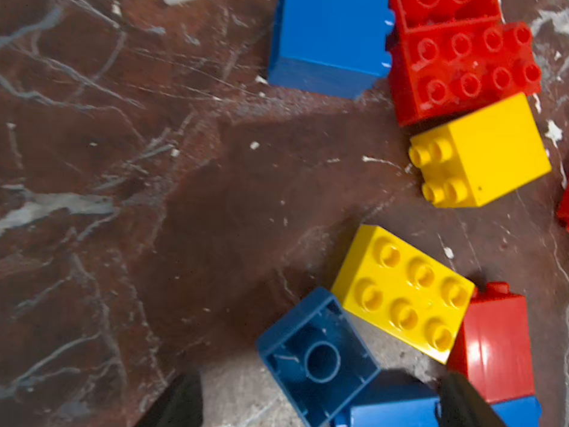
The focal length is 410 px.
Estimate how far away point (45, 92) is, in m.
0.148
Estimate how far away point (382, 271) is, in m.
0.155
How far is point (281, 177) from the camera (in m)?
0.168
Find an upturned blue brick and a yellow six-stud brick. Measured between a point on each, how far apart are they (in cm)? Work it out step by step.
Upturned blue brick: pixel (316, 360), depth ≈ 14.9 cm
Yellow six-stud brick: pixel (404, 290), depth ≈ 15.7 cm
Gap across the image ≈ 4.0 cm
Depth gap = 15.7 − 14.9 = 0.8 cm
Straight-line distance = √(gap across the image² + depth gap²) = √(4.0² + 0.8²) = 4.1 cm
